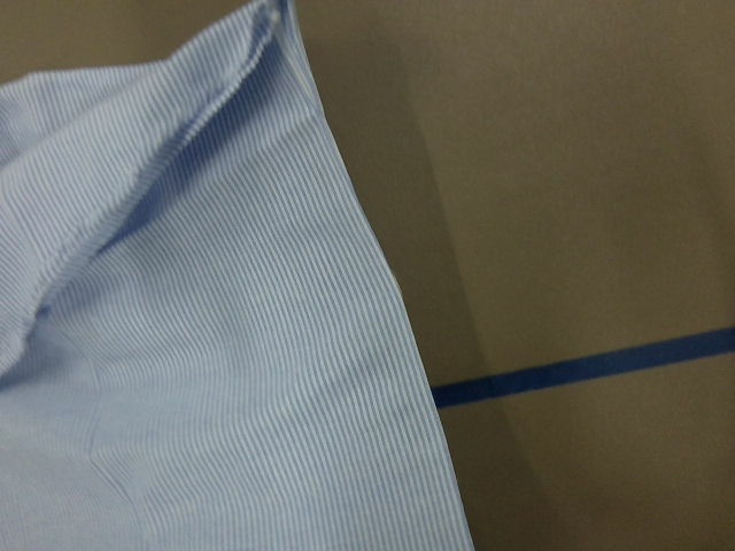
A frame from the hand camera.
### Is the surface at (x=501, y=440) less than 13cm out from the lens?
No

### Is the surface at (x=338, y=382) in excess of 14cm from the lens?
Yes

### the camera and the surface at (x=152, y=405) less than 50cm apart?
Yes

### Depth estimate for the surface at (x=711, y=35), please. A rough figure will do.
20cm

